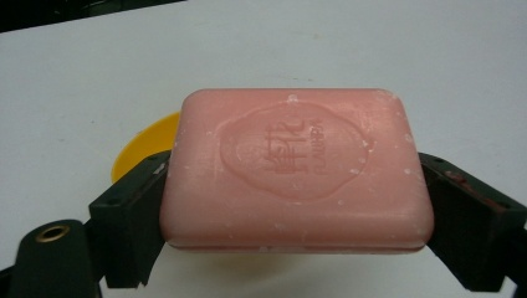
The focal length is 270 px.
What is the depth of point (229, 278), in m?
0.164
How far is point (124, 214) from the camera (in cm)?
6.2
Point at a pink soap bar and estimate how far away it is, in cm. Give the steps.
Pixel: (295, 179)
Endpoints: (168, 171), (421, 171)
Size in pixels = 421 − 168 = 253 px
Physical size ≈ 7.2 cm
Distance from the camera = focal length × physical size / size in pixels = 270 × 7.2 / 253 = 7.7 cm
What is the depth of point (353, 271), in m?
0.167
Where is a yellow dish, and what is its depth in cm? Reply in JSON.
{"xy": [152, 140], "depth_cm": 16.0}
